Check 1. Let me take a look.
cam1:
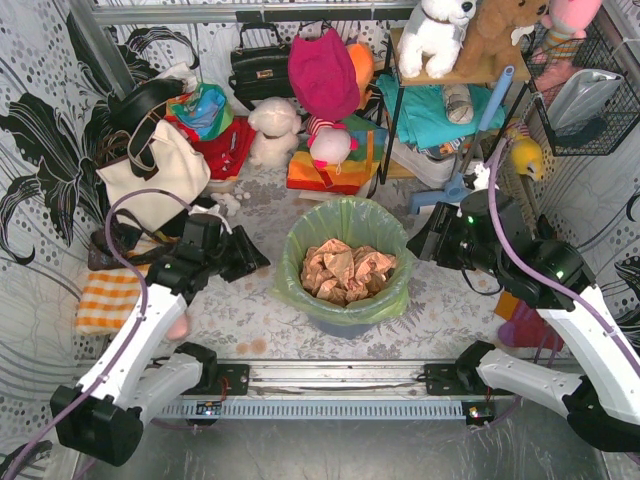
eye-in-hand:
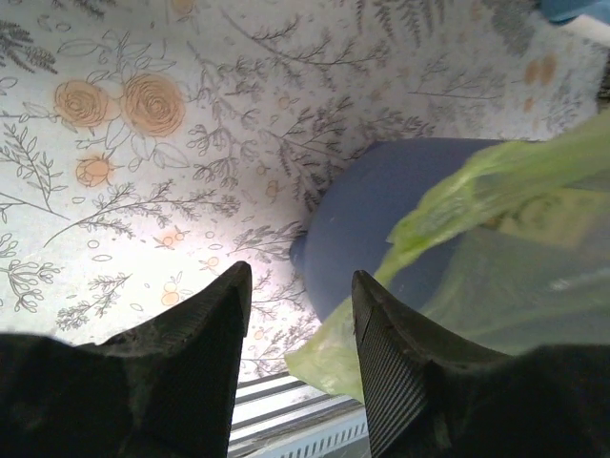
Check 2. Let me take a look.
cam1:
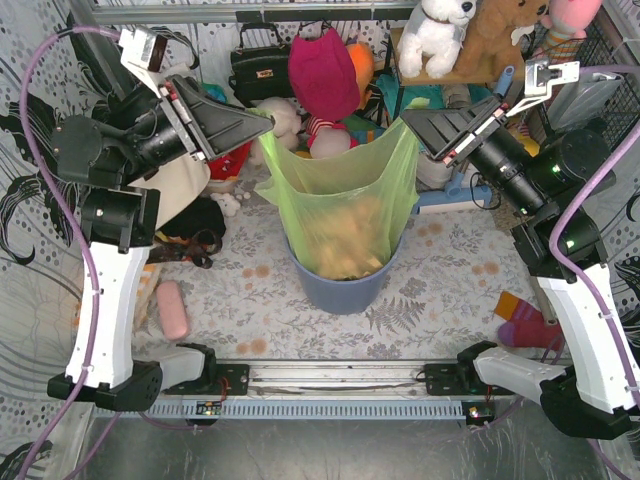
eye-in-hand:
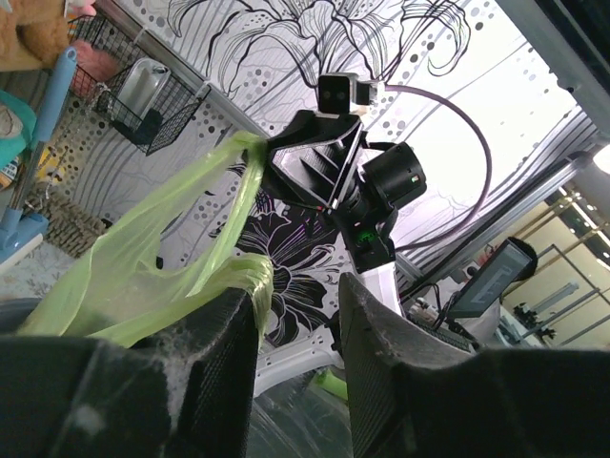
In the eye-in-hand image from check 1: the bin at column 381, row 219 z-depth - 23.0 cm
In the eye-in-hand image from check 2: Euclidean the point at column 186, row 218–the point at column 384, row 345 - 93.5 cm
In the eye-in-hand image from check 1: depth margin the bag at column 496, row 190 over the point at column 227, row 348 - 5.7 cm
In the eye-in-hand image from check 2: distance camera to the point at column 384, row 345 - 7.5 cm
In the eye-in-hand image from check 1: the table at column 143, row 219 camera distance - 26.0 cm
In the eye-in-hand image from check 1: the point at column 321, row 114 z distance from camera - 31.4 cm
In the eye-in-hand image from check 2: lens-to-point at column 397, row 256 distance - 93.0 cm
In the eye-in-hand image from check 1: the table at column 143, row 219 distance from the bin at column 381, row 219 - 16.4 cm
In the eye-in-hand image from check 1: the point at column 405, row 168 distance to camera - 24.7 cm
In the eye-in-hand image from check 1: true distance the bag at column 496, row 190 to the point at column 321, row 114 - 18.5 cm
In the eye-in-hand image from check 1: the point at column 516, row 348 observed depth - 15.4 cm
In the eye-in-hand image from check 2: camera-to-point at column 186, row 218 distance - 95.1 cm
